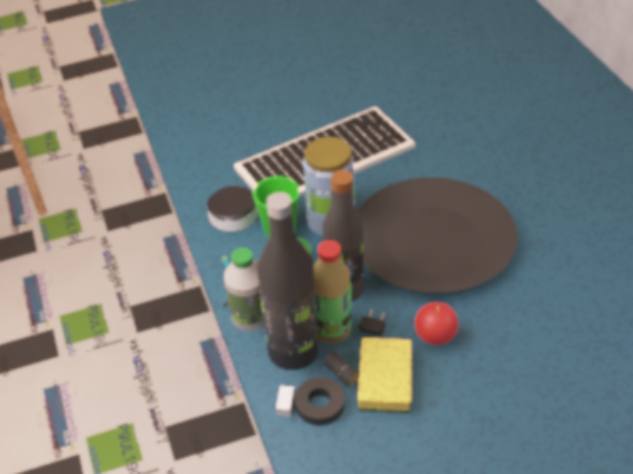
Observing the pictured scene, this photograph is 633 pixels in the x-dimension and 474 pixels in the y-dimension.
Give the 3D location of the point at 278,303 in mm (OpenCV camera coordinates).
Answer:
(-51, 90, 1157)

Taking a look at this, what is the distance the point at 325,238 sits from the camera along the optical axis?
1.27 meters

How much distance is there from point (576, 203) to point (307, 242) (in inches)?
17.92

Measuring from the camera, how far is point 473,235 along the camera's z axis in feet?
4.71

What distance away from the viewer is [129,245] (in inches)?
91.91

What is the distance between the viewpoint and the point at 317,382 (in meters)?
1.22

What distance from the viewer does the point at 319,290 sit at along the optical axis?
121.8cm

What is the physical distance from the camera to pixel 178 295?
2.20 meters

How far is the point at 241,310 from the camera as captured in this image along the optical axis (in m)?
1.28

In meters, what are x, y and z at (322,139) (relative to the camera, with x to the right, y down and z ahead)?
(0.008, -0.152, 1.389)

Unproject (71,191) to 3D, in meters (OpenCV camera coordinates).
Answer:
(-0.715, -0.132, 2.501)

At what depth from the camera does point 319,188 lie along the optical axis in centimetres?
137.6

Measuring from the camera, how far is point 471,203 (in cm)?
147.9

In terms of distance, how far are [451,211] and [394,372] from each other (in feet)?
1.21

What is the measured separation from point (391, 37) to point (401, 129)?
1.003 feet
